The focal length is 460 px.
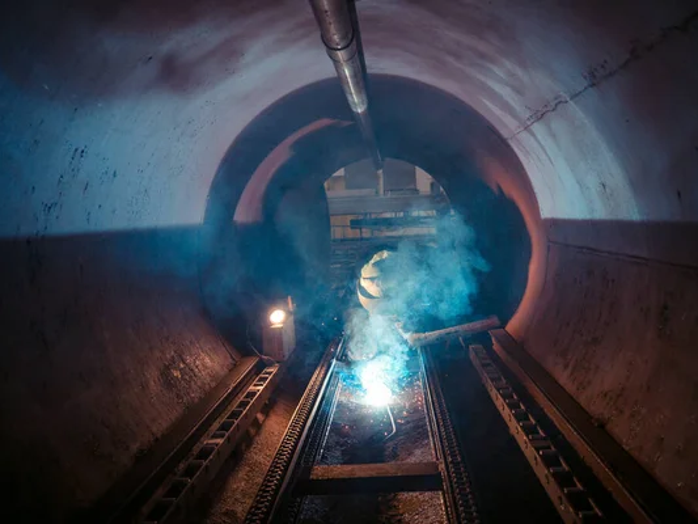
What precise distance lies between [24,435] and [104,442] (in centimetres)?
76

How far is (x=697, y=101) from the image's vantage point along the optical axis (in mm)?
2623

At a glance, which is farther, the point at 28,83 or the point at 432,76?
the point at 432,76

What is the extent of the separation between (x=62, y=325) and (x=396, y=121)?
5954 millimetres

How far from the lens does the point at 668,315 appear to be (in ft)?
11.8

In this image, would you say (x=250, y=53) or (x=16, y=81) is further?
(x=250, y=53)

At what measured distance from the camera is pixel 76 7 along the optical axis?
2649mm

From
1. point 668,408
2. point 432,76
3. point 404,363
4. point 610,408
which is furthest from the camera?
point 404,363

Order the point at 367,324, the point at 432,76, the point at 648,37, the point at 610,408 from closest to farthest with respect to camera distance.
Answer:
the point at 648,37
the point at 610,408
the point at 432,76
the point at 367,324

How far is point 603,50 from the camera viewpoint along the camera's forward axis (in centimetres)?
300

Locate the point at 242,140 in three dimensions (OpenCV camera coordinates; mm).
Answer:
(-1644, -1880, 7110)

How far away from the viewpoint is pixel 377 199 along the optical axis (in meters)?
15.2

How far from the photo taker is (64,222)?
3786 millimetres

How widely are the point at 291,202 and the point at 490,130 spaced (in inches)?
189

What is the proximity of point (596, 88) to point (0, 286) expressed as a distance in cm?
452

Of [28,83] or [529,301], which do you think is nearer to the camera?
[28,83]

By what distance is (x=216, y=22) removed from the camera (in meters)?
3.76

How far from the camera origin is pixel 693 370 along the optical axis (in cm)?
319

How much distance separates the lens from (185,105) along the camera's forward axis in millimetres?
4785

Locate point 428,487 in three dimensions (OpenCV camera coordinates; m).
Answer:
(0.75, 2.11, 4.30)

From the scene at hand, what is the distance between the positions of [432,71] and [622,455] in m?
4.79

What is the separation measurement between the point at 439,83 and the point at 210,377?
16.7 ft

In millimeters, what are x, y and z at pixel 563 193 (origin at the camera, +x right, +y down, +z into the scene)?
(2566, -822, 5502)
